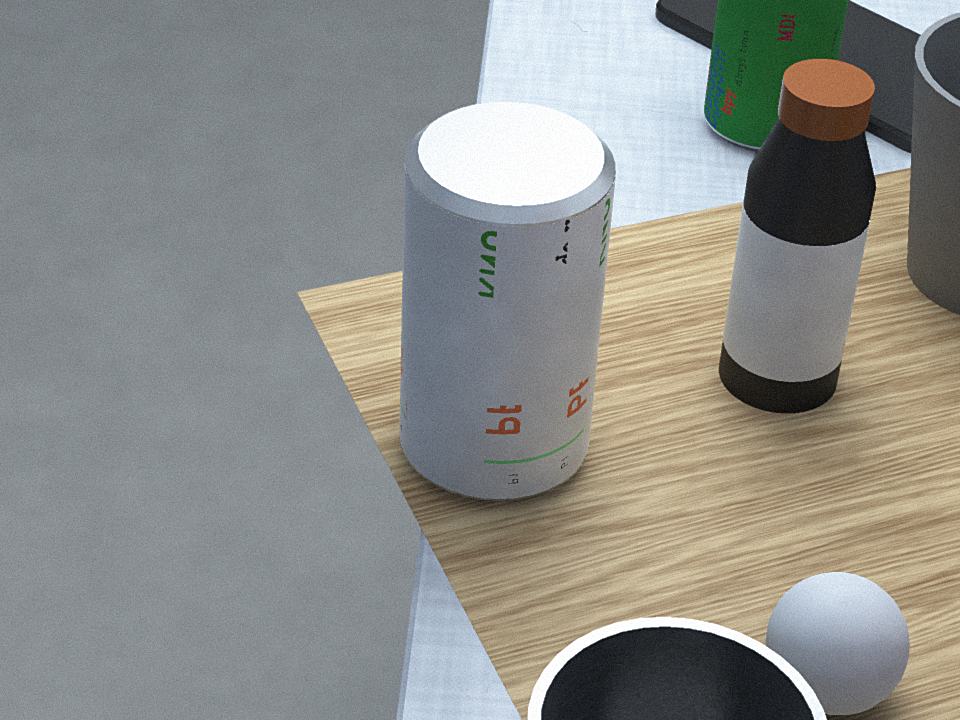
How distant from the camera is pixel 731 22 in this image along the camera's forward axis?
32.38 inches

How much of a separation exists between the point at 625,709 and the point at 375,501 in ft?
3.748

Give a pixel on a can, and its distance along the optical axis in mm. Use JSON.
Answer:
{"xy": [502, 297], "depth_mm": 620}

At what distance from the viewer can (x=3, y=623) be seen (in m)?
1.545

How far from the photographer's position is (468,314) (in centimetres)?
62.6

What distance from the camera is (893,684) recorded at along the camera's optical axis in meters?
0.595

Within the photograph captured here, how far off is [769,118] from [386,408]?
230mm

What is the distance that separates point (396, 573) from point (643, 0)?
2.461ft

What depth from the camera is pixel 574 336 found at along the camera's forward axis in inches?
25.22

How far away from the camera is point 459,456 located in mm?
665

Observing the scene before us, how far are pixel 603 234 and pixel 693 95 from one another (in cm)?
27.7

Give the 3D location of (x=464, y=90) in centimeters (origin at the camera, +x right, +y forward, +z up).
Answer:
(-1.7, 217.0, 29.1)

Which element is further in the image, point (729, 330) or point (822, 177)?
point (729, 330)

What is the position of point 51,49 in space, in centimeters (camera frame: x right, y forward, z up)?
(-47.0, 220.1, 34.0)

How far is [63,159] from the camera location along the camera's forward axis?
2.037m

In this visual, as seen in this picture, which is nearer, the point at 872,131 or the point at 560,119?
the point at 560,119

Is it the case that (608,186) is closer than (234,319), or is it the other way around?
(608,186)

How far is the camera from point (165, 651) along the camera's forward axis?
152.9 centimetres
